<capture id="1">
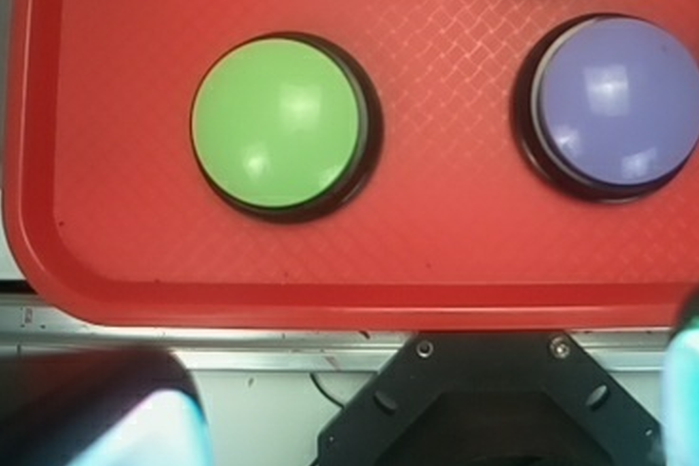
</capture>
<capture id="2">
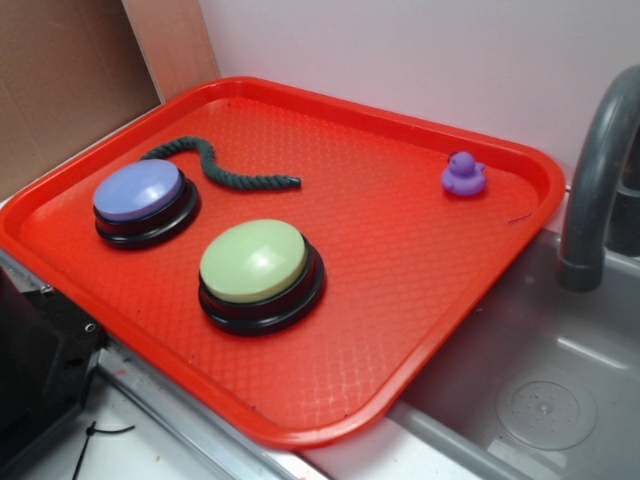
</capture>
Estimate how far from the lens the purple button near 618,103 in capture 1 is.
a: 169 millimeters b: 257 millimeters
b

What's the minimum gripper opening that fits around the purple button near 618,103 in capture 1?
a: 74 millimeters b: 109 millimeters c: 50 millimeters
a

